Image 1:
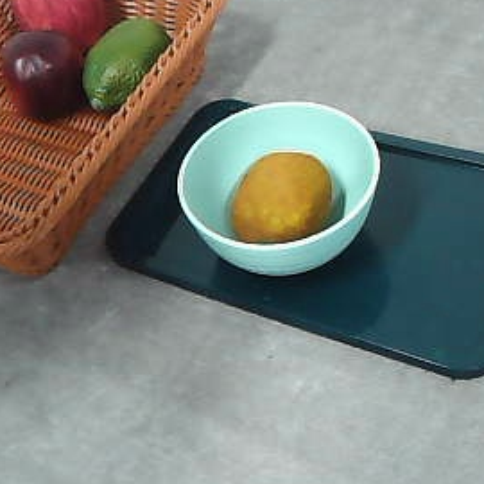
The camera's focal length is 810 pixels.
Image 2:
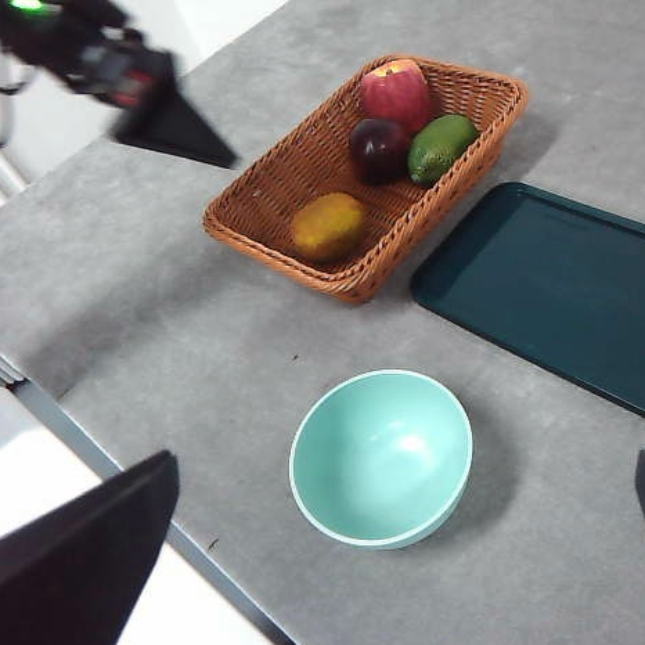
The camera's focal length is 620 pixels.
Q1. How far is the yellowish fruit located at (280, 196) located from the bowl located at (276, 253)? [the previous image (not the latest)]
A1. 1.8 inches.

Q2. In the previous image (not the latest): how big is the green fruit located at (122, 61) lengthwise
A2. 3.0 inches.

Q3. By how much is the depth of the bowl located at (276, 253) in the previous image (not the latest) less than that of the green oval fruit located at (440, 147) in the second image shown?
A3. 4.6 inches.

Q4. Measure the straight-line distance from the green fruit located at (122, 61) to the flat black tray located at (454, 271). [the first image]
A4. 10.6 inches.

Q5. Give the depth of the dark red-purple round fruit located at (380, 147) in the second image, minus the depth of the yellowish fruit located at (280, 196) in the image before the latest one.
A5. 4.1 inches.

